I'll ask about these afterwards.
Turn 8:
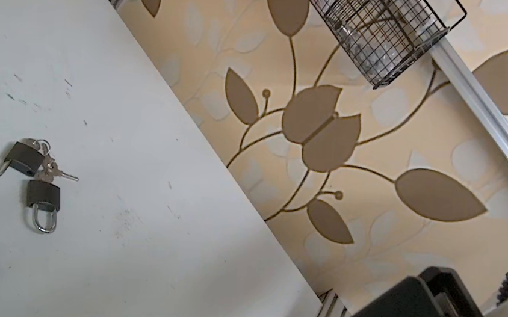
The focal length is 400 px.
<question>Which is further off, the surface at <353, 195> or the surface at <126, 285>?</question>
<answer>surface at <353, 195></answer>
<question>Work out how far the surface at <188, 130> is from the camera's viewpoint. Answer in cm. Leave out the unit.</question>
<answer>75.4</answer>
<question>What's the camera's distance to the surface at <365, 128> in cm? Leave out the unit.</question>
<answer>72.5</answer>
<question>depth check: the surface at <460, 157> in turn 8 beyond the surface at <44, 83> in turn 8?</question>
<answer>yes</answer>
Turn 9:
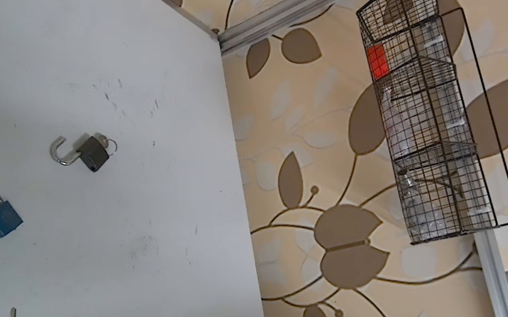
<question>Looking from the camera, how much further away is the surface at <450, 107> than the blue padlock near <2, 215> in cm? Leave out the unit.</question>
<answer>28.9</answer>
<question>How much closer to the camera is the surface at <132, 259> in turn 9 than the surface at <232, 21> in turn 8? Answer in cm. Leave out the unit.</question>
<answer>28.6</answer>
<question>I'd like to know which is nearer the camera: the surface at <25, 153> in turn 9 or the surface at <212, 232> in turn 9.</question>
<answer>surface at <25, 153> in turn 9</answer>
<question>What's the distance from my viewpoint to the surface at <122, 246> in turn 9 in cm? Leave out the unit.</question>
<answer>50.9</answer>
